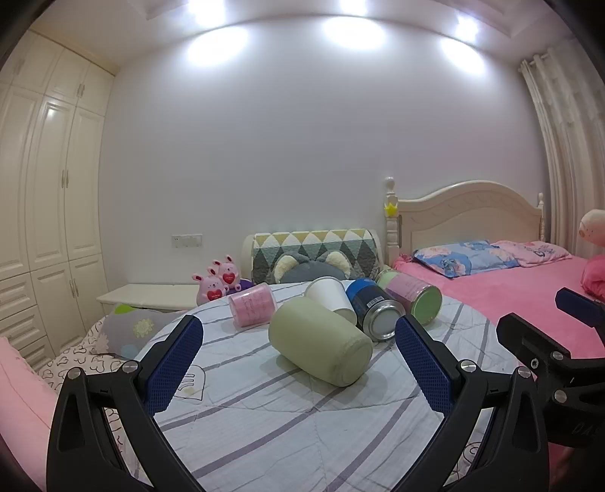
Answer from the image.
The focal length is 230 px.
(1) I'm wondering how far the pale green cup @ (x=321, y=340) is from the pink-and-green can @ (x=412, y=297). Reply in plain English.
Solution: Around 7.1 inches, point to point.
(2) Is the spot at pixel (x=315, y=350) more remote from the camera than the pink cup @ (x=253, y=304)? Reply YES or NO.
Solution: NO.
(3) Between the pink cup @ (x=253, y=304) and the patterned headboard cushion @ (x=317, y=246), how far is it? Reply in plain English.
Solution: My estimate is 33.7 inches.
(4) Which is nearest the camera out of the white nightstand @ (x=147, y=295) and the striped round cloth @ (x=287, y=408)? Reply in plain English.
Solution: The striped round cloth is nearer the lens.
(5) 20 inches — is the patterned headboard cushion @ (x=317, y=246) closer than that to the camera? Reply YES or NO.
Solution: NO.
(6) Of the white paper cup @ (x=332, y=297) and the pale green cup @ (x=321, y=340), which has the smaller depth? Reply in plain English.
Solution: The pale green cup, by the look of it.
(7) Depth check: which is nearer the camera, the blue tin can @ (x=374, y=308) or the spot at pixel (x=438, y=420)? Reply in plain English.
Solution: Looks like the spot at pixel (x=438, y=420).
